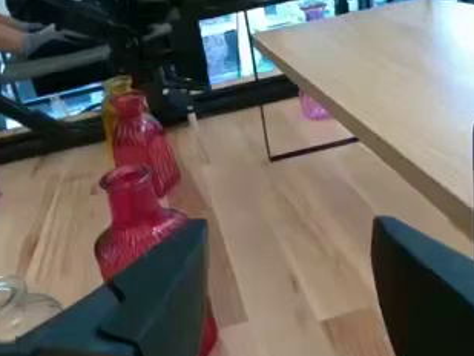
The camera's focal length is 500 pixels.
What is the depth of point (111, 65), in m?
0.721
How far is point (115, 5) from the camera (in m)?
0.669
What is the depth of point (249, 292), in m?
0.369
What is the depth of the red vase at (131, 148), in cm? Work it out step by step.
Physical span: about 5.6 cm
Opposite edges: (114, 156), (164, 136)
Span in the image = sqrt((164 - 114)^2 + (156 - 136)^2) = 54 px
Depth = focal length * physical span / span in the image = 500 * 5.6 / 54 = 51.9 cm
